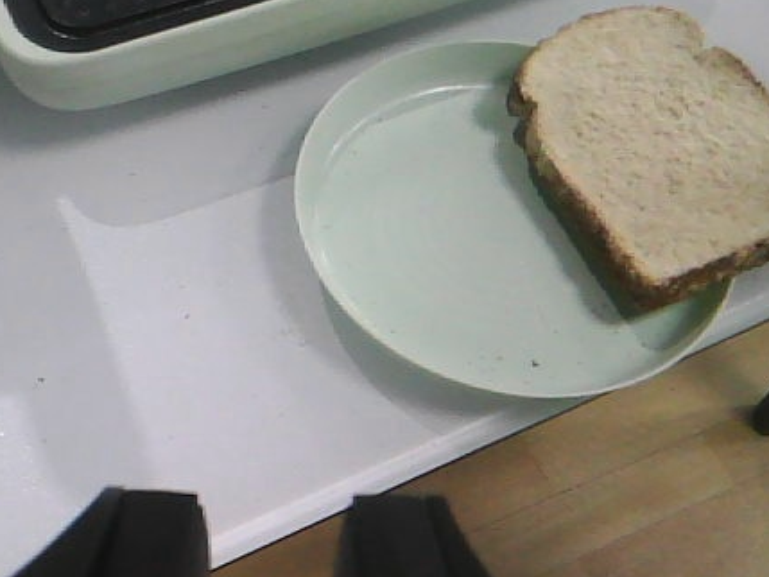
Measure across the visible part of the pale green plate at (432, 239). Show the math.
Physical size ≈ 17.4 cm
Edges: (352, 80), (613, 388)
Size in pixels = √((613 − 352)² + (388 − 80)²) = 404 px
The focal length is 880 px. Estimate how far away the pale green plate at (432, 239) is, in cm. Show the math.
Depth = focal length × physical size / size in pixels = 880 × 17.4 / 404 = 37.9 cm
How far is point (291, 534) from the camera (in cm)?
32.3
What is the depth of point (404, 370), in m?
0.350
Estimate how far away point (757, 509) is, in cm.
114.2
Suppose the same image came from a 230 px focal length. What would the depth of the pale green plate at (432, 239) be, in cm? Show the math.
Depth = focal length × physical size / size in pixels = 230 × 17.4 / 404 = 9.9 cm
